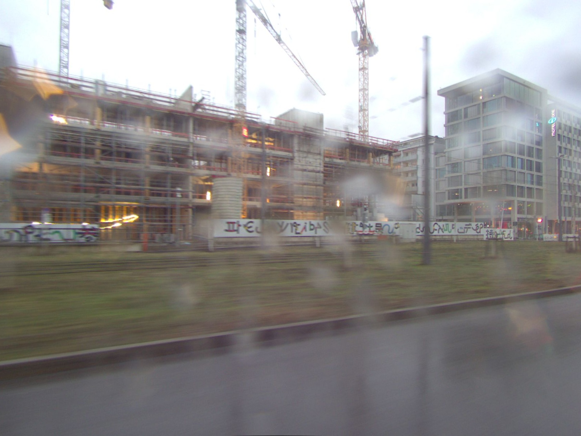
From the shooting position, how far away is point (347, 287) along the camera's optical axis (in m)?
8.36

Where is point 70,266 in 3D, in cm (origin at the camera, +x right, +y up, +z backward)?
(-924, -196, -1470)

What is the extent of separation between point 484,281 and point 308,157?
48.8 m

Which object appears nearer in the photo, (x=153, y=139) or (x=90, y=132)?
(x=90, y=132)

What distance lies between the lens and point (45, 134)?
40.2 meters

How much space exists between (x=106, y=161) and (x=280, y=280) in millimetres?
37969

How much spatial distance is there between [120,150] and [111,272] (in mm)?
31769

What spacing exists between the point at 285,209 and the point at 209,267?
37.7 m

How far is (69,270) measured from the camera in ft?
43.9

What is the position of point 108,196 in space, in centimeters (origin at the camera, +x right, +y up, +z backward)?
(-2108, 241, -4061)

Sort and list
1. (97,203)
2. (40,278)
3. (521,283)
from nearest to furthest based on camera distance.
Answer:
(521,283) < (40,278) < (97,203)

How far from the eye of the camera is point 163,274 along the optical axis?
40.0 ft

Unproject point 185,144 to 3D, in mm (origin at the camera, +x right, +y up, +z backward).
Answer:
(-13587, 9088, -45709)

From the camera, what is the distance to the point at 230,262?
16.7 m

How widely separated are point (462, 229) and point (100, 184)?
181 ft

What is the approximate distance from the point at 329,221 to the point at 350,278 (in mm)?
39615

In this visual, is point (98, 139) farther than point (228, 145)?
No

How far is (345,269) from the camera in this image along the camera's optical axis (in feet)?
40.5

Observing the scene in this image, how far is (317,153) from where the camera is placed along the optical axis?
57.4 meters

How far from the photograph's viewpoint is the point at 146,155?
4302 centimetres

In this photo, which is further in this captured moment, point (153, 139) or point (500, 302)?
point (153, 139)

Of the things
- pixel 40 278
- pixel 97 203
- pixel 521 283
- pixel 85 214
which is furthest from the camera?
pixel 85 214

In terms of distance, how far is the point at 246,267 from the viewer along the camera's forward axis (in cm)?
1421
